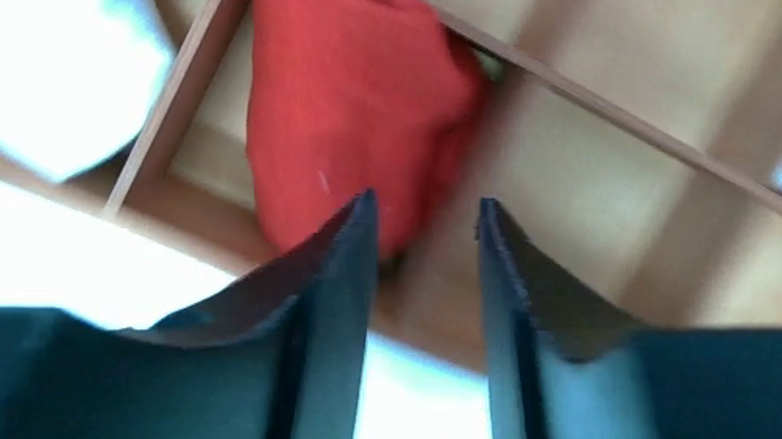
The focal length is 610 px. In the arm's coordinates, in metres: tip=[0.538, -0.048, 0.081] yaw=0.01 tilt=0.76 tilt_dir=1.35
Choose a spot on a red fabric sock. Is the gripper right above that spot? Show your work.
Red fabric sock: at (366, 97)
Spot straight below the gripper: (413, 186)
Offset right in the image ≈ -0.014 m
Offset up in the image ≈ 0.026 m
Image right, in the arm's axes = (cos(yaw), sin(yaw)) = (cos(0.01), sin(0.01)) = (1.000, 0.010)
Image up, in the arm's axes = (-sin(yaw), cos(yaw)) = (-0.010, 1.000)
Move = offset right × image right + offset up × image up = -0.014 × (1.000, 0.010) + 0.026 × (-0.010, 1.000) = (-0.014, 0.026) m
Target = tip + move = (0.538, -0.048) + (-0.014, 0.026) = (0.524, -0.022) m
Distance to move = √((-0.014)² + 0.026²) = 0.030 m
Lined up (within 0.02 m)? 0.030 ≥ 0.02, so no
